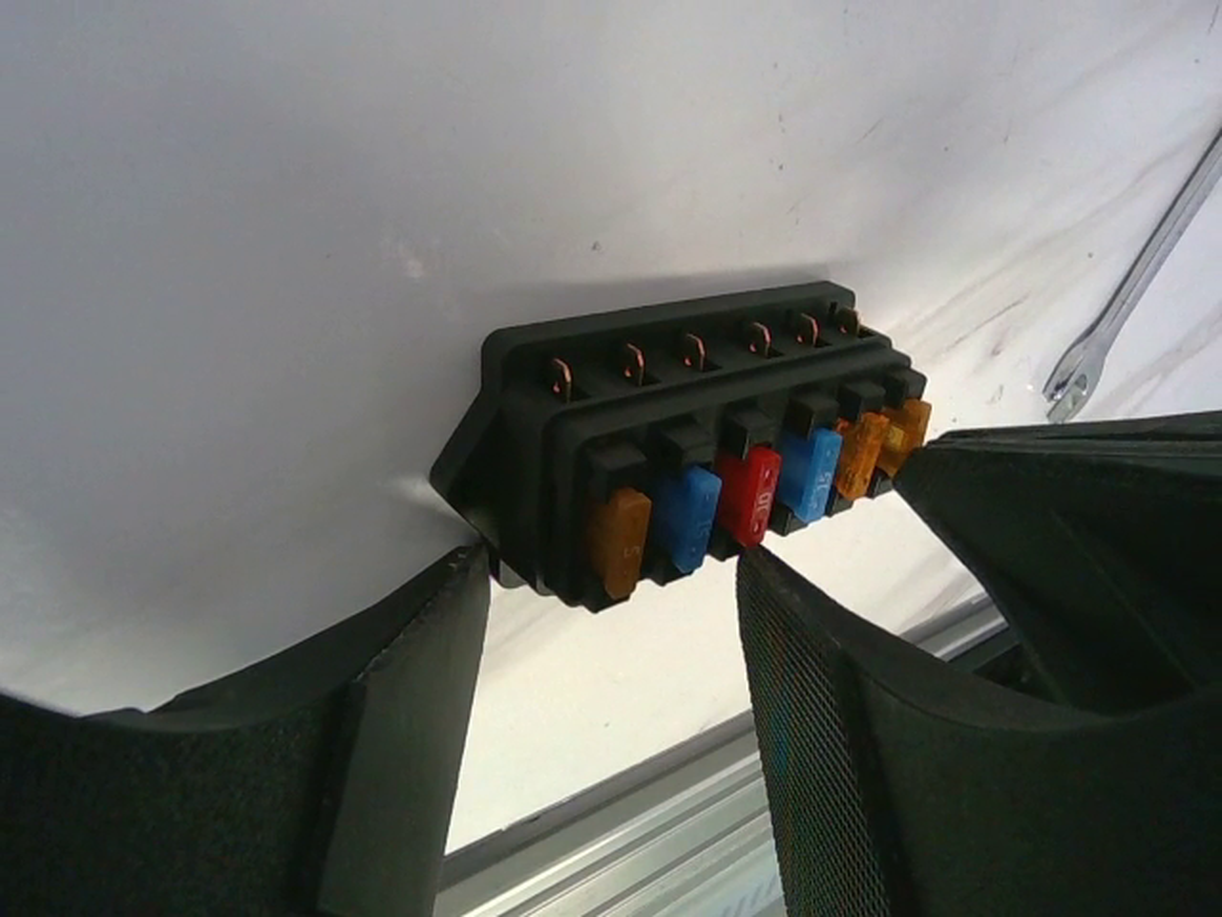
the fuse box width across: 5.1 cm
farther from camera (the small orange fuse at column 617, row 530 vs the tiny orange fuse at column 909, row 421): the tiny orange fuse
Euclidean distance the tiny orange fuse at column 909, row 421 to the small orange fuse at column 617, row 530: 8.0 cm
